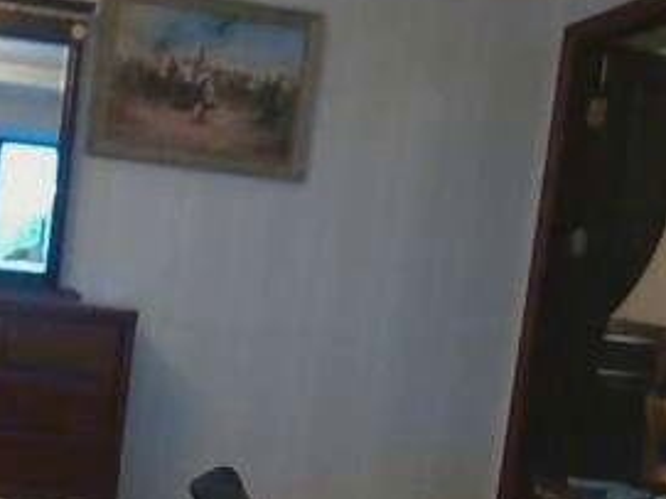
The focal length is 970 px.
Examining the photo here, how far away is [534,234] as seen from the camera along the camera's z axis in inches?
153.76

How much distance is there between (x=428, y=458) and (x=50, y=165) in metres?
1.80

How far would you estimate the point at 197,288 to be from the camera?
349.1 centimetres

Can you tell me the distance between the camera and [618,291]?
3742 mm

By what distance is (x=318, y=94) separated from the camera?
363.3cm

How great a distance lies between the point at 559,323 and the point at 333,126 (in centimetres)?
112.0

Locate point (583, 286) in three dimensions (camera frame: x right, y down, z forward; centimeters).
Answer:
(91.4, 14.6, 378.6)

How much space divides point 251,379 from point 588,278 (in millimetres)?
1304

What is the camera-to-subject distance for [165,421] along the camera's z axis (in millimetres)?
3452

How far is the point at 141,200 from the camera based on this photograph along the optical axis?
3.42 meters

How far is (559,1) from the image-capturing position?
12.957 feet

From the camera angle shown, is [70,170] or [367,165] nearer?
[70,170]

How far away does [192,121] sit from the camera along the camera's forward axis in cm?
346.9

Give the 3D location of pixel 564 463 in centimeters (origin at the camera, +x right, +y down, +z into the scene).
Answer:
(84.5, 80.0, 371.8)

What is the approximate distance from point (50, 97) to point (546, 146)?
1887 mm

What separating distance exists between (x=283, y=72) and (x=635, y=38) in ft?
4.13

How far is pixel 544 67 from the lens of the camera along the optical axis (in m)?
3.94

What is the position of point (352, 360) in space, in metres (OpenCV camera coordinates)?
(0.067, 0.419, 3.688)

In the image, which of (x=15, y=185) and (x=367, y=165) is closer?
(x=15, y=185)

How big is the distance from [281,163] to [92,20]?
83.6 centimetres
